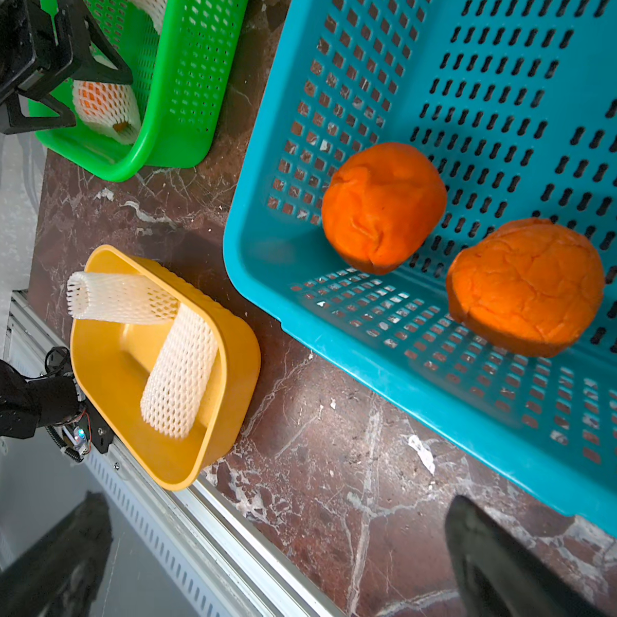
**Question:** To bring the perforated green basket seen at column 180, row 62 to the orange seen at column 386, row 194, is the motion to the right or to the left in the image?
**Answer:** Right.

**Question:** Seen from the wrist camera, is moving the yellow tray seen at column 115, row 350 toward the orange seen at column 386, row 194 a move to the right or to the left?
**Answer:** Right.

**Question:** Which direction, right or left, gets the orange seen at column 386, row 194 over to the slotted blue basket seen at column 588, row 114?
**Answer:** Right.

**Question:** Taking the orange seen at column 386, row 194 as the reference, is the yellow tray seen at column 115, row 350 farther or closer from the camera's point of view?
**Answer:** Farther.

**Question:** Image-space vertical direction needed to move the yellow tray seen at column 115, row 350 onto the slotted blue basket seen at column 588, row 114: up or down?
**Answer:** Up.

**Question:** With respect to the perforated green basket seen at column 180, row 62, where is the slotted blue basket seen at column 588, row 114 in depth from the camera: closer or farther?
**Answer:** Closer.

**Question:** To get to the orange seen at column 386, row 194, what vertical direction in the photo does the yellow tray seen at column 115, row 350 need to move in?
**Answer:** Up.

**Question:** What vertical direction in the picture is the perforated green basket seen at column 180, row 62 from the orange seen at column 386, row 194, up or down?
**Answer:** Up.

